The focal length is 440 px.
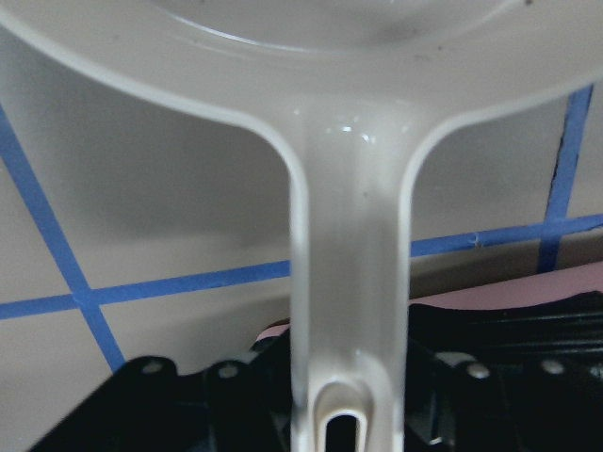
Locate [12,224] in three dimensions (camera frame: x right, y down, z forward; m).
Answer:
(-0.129, 0.000, 0.191)

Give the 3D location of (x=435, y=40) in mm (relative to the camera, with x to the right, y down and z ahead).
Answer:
(49, -69, 163)

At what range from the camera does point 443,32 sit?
163 millimetres

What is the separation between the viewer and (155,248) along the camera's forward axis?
203 millimetres

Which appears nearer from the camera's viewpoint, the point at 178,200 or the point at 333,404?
the point at 333,404

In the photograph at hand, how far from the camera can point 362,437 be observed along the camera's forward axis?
128 millimetres

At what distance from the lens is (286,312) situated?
0.743 ft

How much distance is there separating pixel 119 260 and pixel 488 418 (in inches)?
6.78

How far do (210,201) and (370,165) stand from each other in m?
0.086

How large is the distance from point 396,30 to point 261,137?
0.067 meters

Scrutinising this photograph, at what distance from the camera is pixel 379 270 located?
0.448 ft

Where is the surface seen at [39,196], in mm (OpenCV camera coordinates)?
(-114, -12, 187)

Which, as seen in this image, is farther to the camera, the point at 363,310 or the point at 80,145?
the point at 80,145

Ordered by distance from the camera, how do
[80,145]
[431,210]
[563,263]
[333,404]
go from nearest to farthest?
1. [333,404]
2. [80,145]
3. [431,210]
4. [563,263]

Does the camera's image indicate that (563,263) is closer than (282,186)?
No

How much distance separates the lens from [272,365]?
0.112 metres

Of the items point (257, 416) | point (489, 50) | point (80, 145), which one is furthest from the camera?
point (80, 145)

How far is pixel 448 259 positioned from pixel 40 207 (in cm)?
19.2

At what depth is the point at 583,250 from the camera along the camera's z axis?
22.6 cm

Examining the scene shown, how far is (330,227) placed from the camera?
0.136 meters

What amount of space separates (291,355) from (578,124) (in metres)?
0.167

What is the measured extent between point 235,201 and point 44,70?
0.088 m

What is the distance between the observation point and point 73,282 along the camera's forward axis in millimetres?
207
